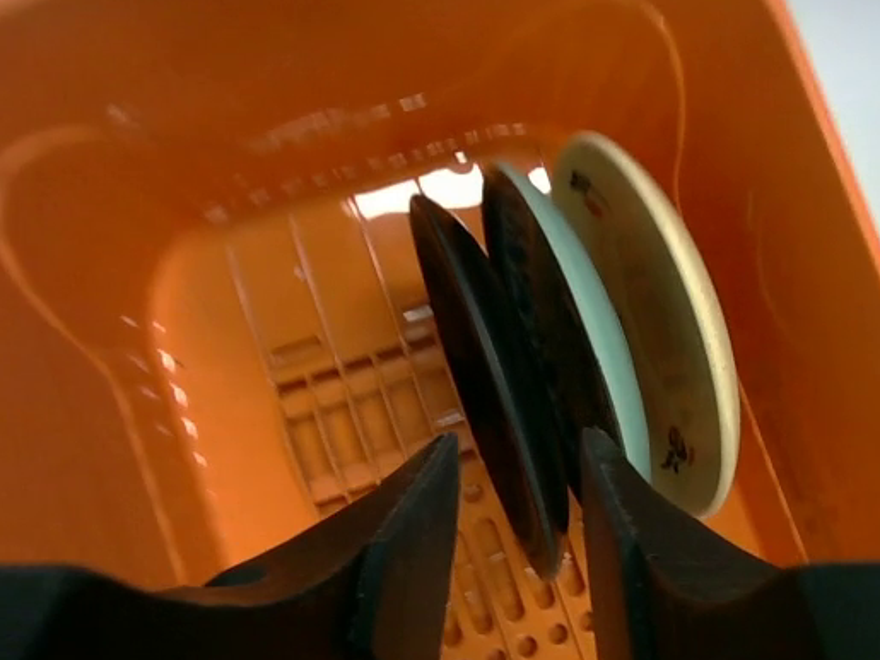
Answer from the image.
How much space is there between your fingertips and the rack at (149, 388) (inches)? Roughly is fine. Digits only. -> 8
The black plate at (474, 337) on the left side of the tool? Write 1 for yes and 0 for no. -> 1
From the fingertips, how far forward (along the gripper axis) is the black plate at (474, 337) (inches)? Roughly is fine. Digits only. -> 2
